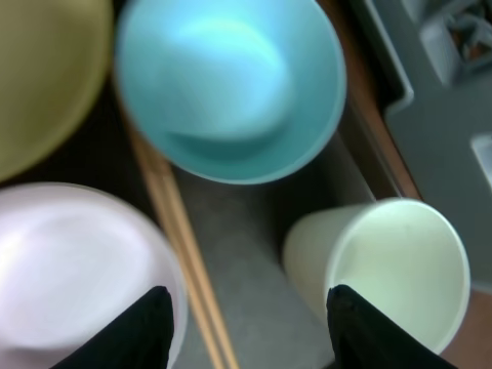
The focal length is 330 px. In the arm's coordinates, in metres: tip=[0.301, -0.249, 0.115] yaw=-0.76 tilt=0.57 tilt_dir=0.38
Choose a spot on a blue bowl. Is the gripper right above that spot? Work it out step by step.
Blue bowl: at (230, 65)
Spot straight below the gripper: (197, 247)
Offset right in the image ≈ 0.019 m
Offset up in the image ≈ 0.118 m
Image right, in the arm's axes = (cos(yaw), sin(yaw)) = (cos(-0.76), sin(-0.76)) = (0.725, -0.689)
Image up, in the arm's axes = (-sin(yaw), cos(yaw)) = (0.689, 0.725)
Move = offset right · image right + offset up · image up = 0.019 · (0.725, -0.689) + 0.118 · (0.689, 0.725) = (0.095, 0.072) m
Goal = tip + move = (0.301, -0.249) + (0.095, 0.072) = (0.396, -0.177) m
Distance to move = √(0.095² + 0.072²) = 0.119 m
Lined up (within 0.02 m)? 0.119 ≥ 0.02, so no
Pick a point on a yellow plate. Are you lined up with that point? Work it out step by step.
Yellow plate: at (13, 54)
Spot straight below the gripper: (197, 247)
Offset right in the image ≈ -0.107 m
Offset up in the image ≈ 0.112 m
Image right, in the arm's axes = (cos(yaw), sin(yaw)) = (cos(-0.76), sin(-0.76)) = (0.725, -0.689)
Image up, in the arm's axes = (-sin(yaw), cos(yaw)) = (0.689, 0.725)
Move = offset right · image right + offset up · image up = -0.107 · (0.725, -0.689) + 0.112 · (0.689, 0.725) = (0.000, 0.155) m
Goal = tip + move = (0.301, -0.249) + (0.000, 0.155) = (0.301, -0.094) m
Distance to move = √(0.000² + 0.155²) = 0.155 m
Lined up (within 0.02 m)? 0.155 ≥ 0.02, so no
